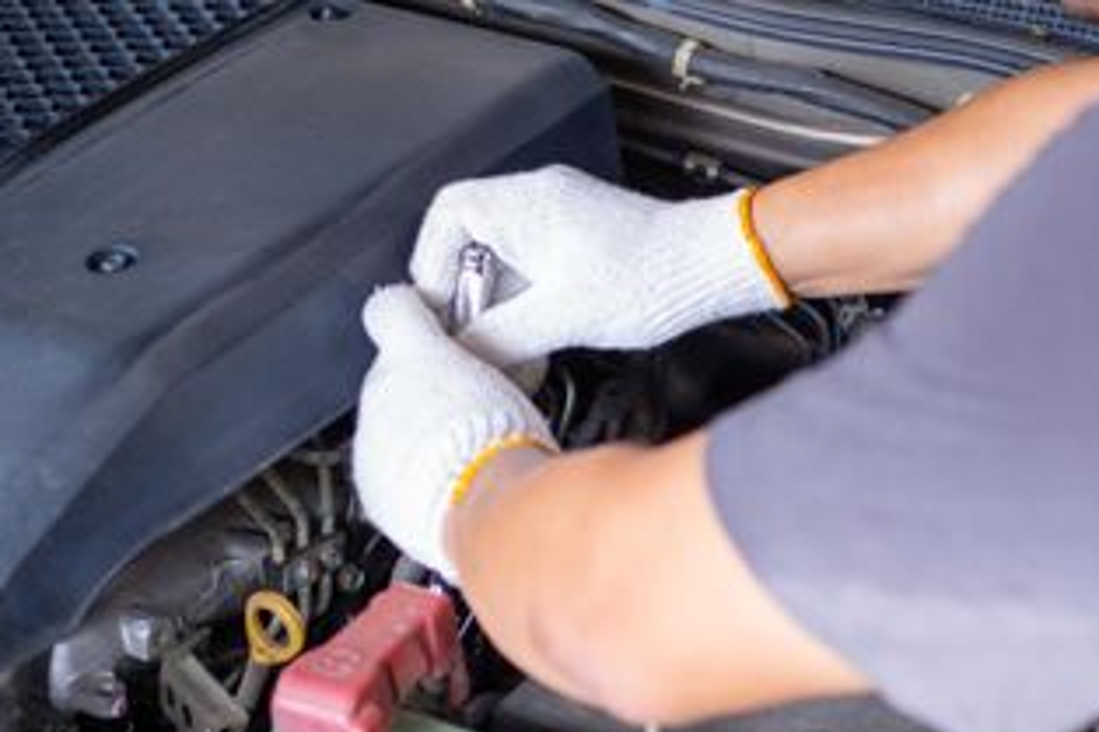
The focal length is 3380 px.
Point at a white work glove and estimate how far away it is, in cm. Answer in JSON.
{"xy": [589, 264], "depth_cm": 130.3}
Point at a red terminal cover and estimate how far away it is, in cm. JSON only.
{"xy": [369, 677], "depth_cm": 115.5}
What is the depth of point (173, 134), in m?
1.341
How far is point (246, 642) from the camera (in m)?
1.255
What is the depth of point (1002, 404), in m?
0.937
